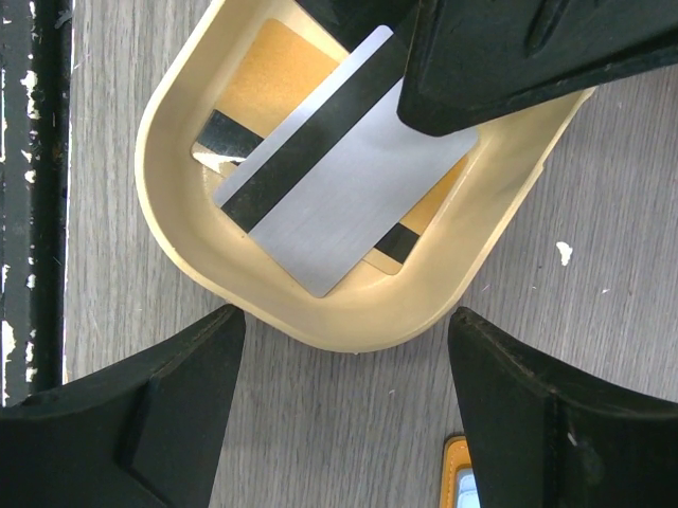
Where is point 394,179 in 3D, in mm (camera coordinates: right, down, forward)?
(20, -27, 165)

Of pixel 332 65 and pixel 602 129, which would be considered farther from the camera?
pixel 602 129

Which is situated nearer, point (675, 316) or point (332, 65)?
point (332, 65)

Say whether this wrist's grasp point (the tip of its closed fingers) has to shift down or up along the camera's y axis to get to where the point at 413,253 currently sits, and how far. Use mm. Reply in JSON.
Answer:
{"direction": "up", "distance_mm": 20}

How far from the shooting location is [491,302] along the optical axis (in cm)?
18.7

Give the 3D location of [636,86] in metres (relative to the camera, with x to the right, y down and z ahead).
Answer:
(0.121, -0.068, 0.182)

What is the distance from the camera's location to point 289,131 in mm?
157

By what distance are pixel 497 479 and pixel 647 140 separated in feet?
0.528

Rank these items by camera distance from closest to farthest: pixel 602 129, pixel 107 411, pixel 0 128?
pixel 107 411, pixel 0 128, pixel 602 129

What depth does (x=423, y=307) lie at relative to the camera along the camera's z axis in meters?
0.143

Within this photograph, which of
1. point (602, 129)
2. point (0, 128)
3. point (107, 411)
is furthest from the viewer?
point (602, 129)

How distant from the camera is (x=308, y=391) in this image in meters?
0.181

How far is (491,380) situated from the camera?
10.3 centimetres

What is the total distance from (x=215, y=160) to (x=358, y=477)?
139 mm

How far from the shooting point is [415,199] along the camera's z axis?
0.547 feet

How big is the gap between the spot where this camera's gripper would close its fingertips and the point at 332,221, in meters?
0.035

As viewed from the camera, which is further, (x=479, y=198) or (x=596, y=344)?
(x=596, y=344)

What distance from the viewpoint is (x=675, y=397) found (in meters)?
0.208

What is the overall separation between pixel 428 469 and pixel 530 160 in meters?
0.135

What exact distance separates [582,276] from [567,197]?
3.5 centimetres

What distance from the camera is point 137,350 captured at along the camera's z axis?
16.9 cm

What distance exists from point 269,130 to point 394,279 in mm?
69

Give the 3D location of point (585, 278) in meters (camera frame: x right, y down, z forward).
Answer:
(0.105, 0.011, 0.192)

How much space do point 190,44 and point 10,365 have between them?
0.129 meters

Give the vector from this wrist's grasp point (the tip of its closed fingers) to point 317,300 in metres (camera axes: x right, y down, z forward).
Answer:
(-0.009, -0.003, 0.017)

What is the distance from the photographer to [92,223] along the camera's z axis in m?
0.161

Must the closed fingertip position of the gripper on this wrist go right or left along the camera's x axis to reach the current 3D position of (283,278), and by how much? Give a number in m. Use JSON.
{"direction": "left", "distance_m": 0.021}
